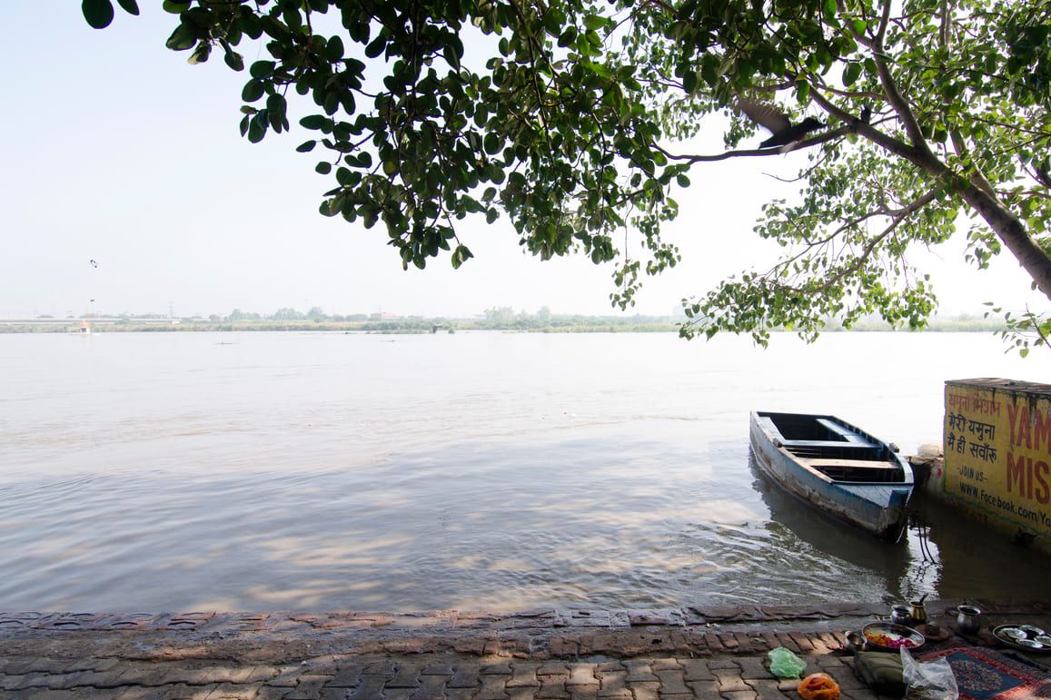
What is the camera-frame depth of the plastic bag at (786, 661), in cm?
403.1
